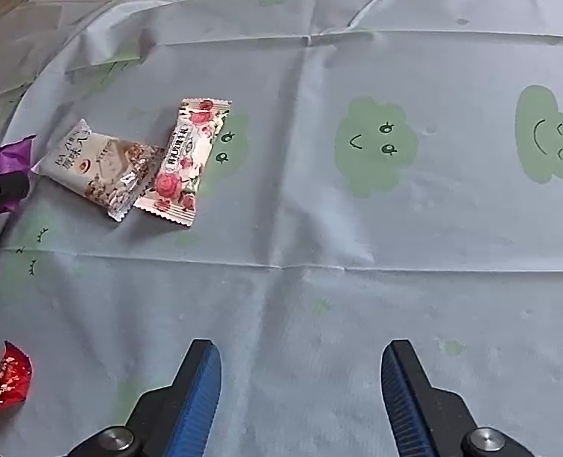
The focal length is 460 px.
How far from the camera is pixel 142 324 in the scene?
21.9cm

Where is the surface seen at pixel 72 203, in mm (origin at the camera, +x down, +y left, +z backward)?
(-16, 134, -272)

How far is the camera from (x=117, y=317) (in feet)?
0.736

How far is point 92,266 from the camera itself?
244 mm

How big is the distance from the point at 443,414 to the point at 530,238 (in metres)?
0.145

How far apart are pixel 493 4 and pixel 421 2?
0.054m

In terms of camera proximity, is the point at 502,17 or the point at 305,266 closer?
the point at 305,266

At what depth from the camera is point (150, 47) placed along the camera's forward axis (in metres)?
0.325

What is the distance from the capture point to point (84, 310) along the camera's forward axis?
0.757 feet

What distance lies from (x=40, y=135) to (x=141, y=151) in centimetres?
12.6

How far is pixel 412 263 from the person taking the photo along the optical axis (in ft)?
0.666

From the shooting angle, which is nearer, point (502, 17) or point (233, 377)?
point (233, 377)

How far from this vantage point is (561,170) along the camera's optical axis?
8.12 inches

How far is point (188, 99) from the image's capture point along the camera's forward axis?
28.1 cm

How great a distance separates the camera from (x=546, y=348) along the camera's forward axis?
16.8 cm

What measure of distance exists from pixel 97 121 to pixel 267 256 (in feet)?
0.569

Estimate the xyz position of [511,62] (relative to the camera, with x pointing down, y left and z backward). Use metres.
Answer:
(-0.104, -0.142, -0.247)

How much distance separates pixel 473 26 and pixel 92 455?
0.312 metres

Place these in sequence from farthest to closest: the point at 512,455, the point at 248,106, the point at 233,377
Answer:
the point at 248,106 → the point at 233,377 → the point at 512,455

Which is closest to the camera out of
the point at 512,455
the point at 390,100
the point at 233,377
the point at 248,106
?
the point at 512,455

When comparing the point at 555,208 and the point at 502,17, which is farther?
the point at 502,17

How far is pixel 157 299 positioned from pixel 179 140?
0.092 m

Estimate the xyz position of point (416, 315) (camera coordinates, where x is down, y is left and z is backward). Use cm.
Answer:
(3.8, -5.8, -19.1)
